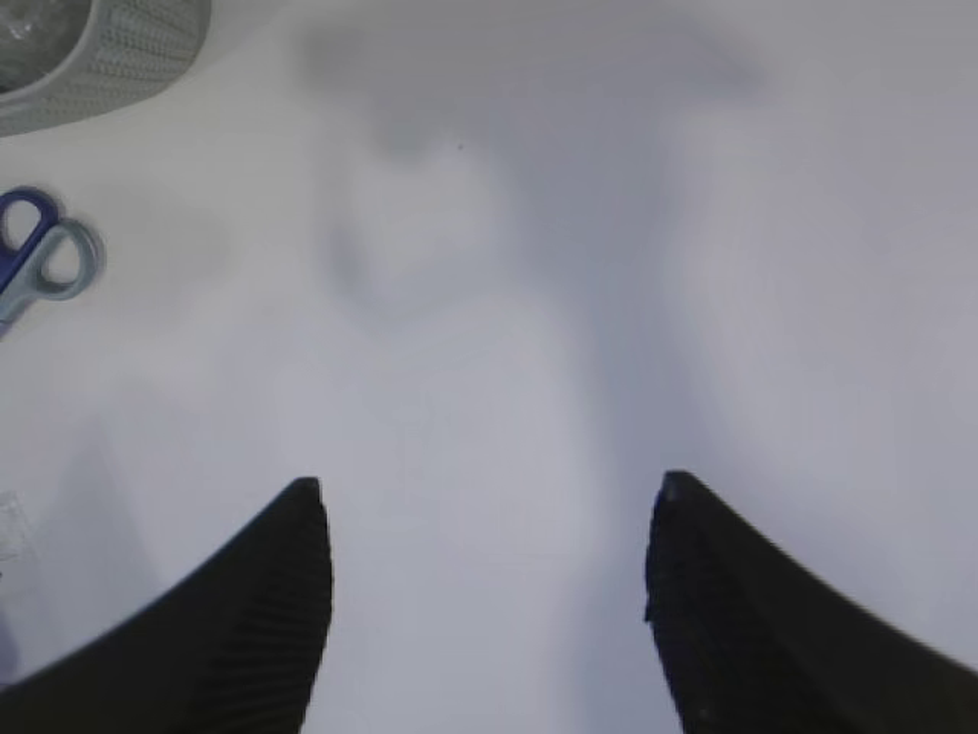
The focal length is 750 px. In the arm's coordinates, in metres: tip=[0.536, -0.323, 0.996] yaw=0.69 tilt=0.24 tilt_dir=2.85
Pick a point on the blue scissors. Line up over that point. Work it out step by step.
Blue scissors: at (38, 260)
Going straight down, the gripper lands at: (538, 290)
Error right in the picture ≈ -0.218 m
Error up in the picture ≈ 0.010 m
Picture right, in the arm's axes = (cos(yaw), sin(yaw)) = (cos(0.69), sin(0.69)) = (0.771, 0.637)
Picture up, in the arm's axes = (-sin(yaw), cos(yaw)) = (-0.637, 0.771)
Move = error right × picture right + error up × picture up = -0.218 × (0.771, 0.637) + 0.010 × (-0.637, 0.771) = (-0.174, -0.131) m
Target = tip + move = (0.536, -0.323) + (-0.174, -0.131) = (0.362, -0.454) m
Distance to move = √((-0.174)² + (-0.131)²) = 0.218 m
Lined up before the move (within 0.02 m)? 0.218 ≥ 0.02, so no
